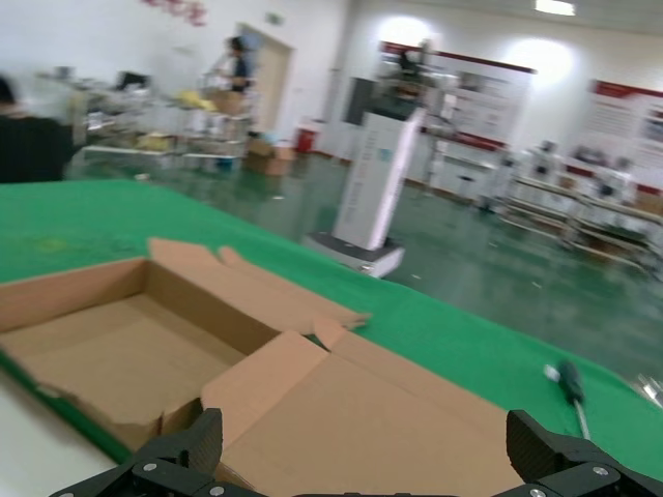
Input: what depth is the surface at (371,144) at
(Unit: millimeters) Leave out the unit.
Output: 2509
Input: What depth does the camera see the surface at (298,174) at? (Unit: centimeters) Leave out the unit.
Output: 610
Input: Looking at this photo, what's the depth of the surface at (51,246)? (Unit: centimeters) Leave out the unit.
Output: 61
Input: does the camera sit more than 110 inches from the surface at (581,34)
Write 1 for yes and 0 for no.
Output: 1
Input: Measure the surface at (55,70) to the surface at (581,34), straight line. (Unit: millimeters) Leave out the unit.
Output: 6428
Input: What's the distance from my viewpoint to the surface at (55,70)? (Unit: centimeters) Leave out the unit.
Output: 387
